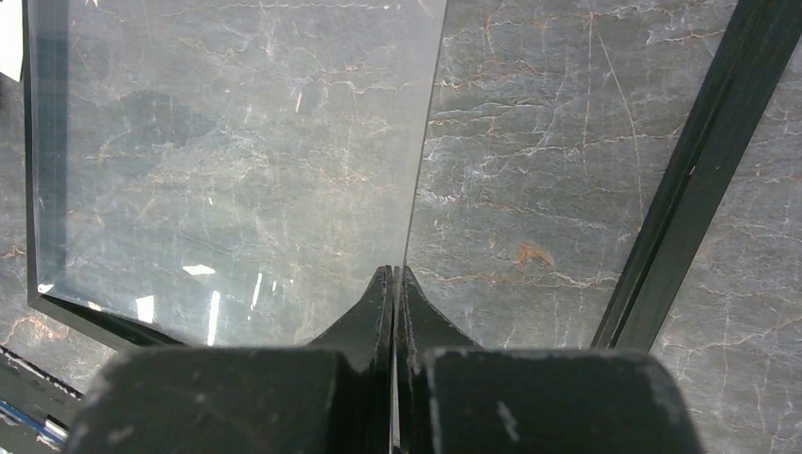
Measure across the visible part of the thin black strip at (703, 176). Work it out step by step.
True size ≈ 2.7 cm
Opposite edges: (670, 161), (726, 187)
Apparent size = √((726 − 670)² + (187 − 161)²) = 62 px
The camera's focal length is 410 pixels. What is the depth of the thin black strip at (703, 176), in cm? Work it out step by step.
Distance from the camera = focal length × true size ÷ apparent size = 410 × 2.7 ÷ 62 = 17.9 cm
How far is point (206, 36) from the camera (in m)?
0.256
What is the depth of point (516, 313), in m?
0.229
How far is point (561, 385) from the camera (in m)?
0.032
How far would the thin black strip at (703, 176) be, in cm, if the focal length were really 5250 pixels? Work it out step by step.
Distance from the camera = focal length × true size ÷ apparent size = 5250 × 2.7 ÷ 62 = 228.6 cm
